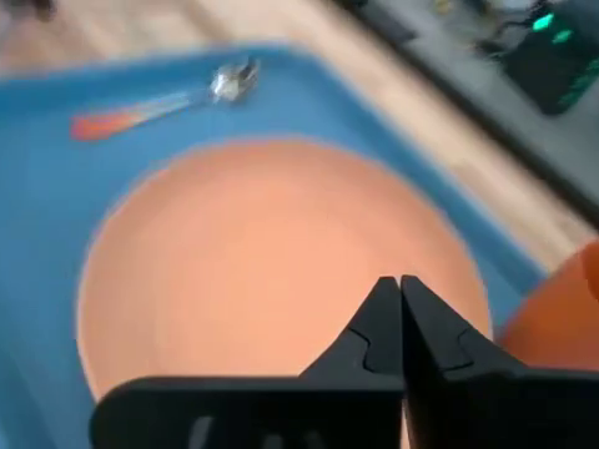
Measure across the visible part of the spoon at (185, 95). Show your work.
True size ≈ 15.0 cm
Endpoints: (71, 128), (256, 76)
Size in the image = √((256 − 71)² + (128 − 76)²) = 192 px
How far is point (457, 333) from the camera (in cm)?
7.2
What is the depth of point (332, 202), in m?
0.301
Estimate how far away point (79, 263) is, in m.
0.225
